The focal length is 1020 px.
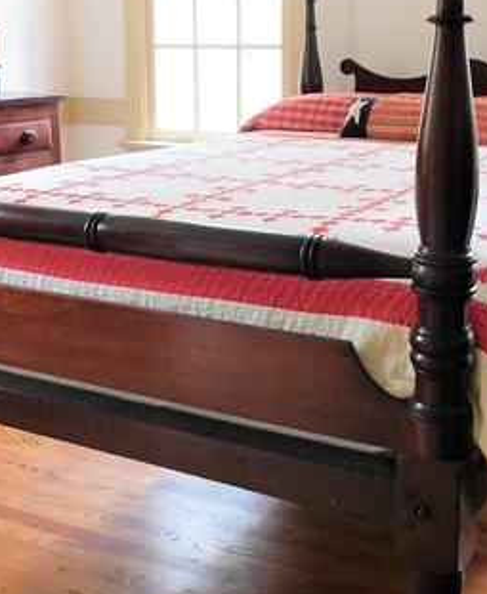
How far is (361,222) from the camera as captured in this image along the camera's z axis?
5.76 feet

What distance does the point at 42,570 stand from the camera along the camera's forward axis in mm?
2330

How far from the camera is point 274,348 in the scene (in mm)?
1519

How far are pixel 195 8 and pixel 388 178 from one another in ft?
7.21

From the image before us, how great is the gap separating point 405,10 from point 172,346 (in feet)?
8.14

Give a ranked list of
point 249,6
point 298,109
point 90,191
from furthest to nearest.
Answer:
point 249,6
point 298,109
point 90,191

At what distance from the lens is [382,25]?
149 inches

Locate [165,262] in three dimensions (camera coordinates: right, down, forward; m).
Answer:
(-0.13, -0.05, 1.65)

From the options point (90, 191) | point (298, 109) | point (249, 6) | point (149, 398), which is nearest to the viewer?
point (149, 398)

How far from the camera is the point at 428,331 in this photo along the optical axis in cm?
131

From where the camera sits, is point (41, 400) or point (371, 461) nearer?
point (371, 461)

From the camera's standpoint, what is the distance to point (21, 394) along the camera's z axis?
1.83m

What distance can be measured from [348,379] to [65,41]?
340cm

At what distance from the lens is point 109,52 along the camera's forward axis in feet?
14.5

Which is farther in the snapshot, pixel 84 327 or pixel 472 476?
pixel 84 327

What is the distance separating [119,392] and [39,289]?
0.77ft

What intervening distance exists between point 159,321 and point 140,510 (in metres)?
1.12

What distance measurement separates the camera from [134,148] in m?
4.38

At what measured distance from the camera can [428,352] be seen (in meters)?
1.32

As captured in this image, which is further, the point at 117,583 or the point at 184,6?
the point at 184,6

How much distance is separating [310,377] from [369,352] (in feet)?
0.32

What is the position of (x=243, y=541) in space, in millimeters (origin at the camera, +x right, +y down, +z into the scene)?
(0, 593, 2460)

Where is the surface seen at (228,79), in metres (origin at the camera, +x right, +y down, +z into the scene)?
(-0.06, -0.89, 4.23)
